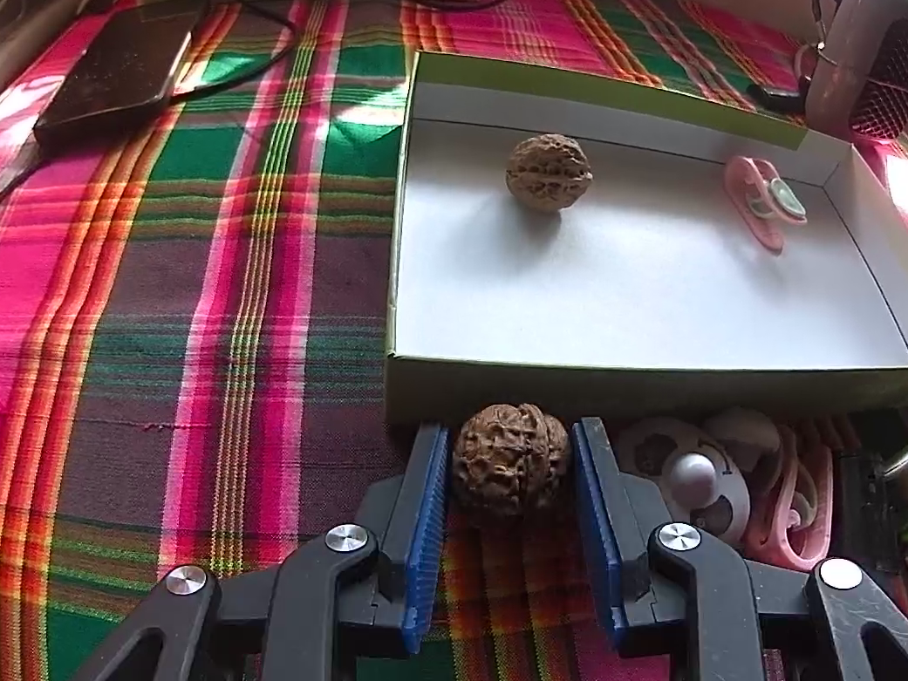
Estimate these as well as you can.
If this photo were cut into a left photo and a right photo, which one, right or left, would the black phone at x=118, y=89 mostly be missing from? Return JSON.
Answer: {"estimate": "right"}
If the photo is rotated 180 degrees, on which side of the black phone at x=118, y=89 does the pink clip at x=753, y=183 appear, right or left? Return JSON.
Answer: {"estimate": "left"}
Suppose something hits the walnut at x=549, y=171 on the side opposite the pink clip at x=753, y=183. Does the walnut at x=549, y=171 move right or left in the image? Return JSON.
Answer: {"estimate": "right"}
